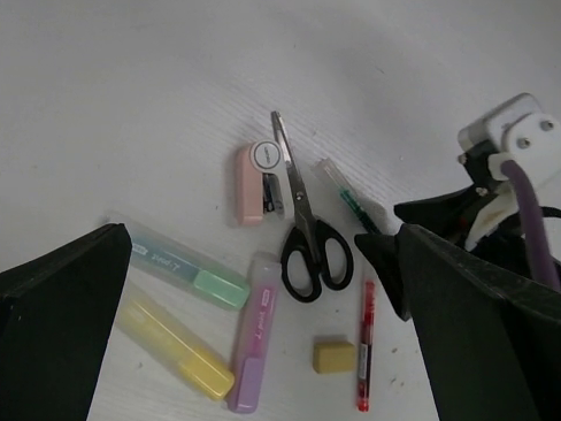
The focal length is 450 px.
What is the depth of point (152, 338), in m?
0.324
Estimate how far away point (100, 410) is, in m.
0.318
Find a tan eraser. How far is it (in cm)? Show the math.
Position in the image: (335, 357)
Opposite edges: (334, 342), (334, 372)
Size in the image = 372 − 342 = 30 px
Real size ≈ 2.4 cm
Distance from the camera = focal length × real size ÷ size in the image = 450 × 2.4 ÷ 30 = 36.0 cm
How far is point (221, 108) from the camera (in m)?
0.353
